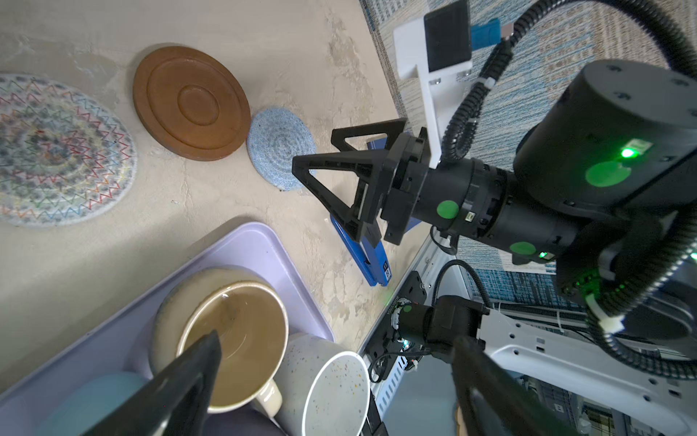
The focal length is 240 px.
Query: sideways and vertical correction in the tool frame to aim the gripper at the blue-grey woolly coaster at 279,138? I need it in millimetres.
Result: Left: 75 mm and up: 24 mm.
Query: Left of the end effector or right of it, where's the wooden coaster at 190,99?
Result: Left.
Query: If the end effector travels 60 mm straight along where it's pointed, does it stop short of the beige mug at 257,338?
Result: Yes.
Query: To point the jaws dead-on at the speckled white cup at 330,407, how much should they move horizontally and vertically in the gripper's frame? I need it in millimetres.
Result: Left: 7 mm and down: 200 mm.
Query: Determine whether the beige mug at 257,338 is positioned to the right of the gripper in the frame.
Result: No.
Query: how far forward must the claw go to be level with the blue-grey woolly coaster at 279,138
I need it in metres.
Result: Approx. 0.264 m.
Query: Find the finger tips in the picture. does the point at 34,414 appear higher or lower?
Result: Lower.
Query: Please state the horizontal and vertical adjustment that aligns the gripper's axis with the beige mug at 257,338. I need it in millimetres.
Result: Left: 72 mm and down: 107 mm.
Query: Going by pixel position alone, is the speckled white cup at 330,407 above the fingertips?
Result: No.
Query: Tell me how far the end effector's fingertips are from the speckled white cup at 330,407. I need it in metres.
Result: Approx. 0.216 m.
